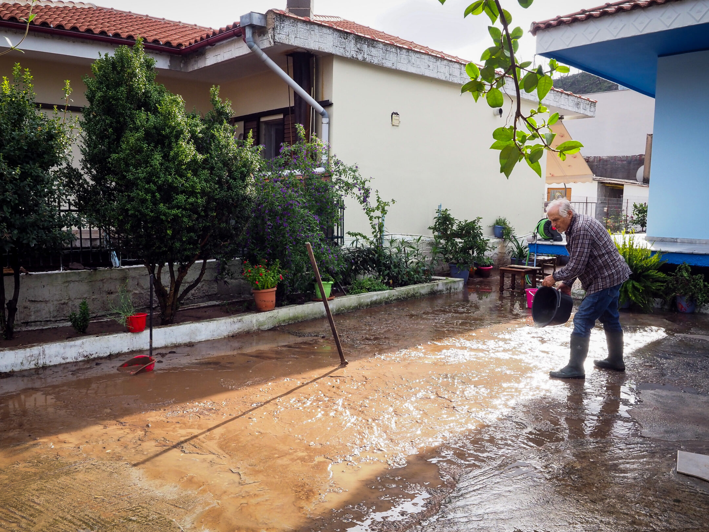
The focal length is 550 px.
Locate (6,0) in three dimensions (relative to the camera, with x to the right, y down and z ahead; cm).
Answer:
(-650, -495, 1025)

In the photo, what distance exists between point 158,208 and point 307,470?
4.03 metres

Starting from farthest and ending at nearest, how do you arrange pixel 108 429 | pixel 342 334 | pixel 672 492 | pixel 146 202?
1. pixel 342 334
2. pixel 146 202
3. pixel 108 429
4. pixel 672 492

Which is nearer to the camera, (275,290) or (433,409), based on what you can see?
(433,409)

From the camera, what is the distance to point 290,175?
872 cm

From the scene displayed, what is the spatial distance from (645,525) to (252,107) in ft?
35.2

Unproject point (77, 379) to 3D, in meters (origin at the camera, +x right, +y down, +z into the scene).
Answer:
(-2.85, 1.17, 5.64)

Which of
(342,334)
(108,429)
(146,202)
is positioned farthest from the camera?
(342,334)

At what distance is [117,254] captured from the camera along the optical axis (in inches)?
296

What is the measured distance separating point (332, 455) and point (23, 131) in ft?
16.2

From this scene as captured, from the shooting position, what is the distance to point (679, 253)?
888cm

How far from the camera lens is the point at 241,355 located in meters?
6.59

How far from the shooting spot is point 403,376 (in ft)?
19.1

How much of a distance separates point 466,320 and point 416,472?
16.5ft

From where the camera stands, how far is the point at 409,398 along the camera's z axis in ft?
16.9

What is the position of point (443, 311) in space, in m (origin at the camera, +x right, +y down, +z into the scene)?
(1.49, 0.77, 9.35)

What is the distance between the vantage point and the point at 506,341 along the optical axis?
7.31 m

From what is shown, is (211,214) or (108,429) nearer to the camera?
(108,429)

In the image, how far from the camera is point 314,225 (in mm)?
8557

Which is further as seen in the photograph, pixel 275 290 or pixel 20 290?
pixel 275 290

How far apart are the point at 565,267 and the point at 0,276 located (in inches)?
253

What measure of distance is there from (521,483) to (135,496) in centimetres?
246

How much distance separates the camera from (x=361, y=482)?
143 inches
